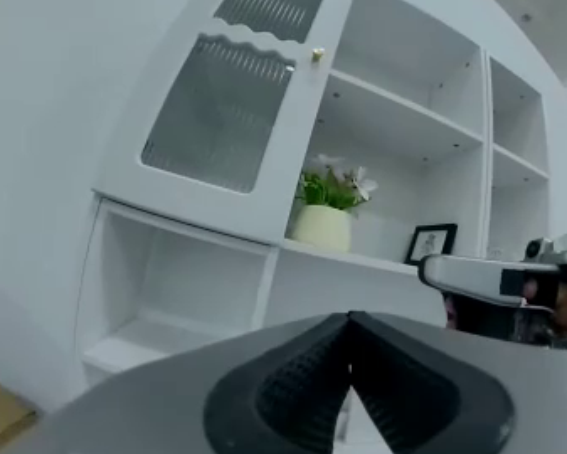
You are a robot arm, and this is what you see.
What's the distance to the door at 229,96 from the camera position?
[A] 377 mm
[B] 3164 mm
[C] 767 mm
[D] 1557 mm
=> A
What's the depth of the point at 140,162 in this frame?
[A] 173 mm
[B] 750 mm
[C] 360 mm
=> C
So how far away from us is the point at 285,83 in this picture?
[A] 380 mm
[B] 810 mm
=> A
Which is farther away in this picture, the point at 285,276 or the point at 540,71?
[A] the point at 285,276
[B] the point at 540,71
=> B
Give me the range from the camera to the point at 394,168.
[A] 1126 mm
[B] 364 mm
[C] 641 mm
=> C
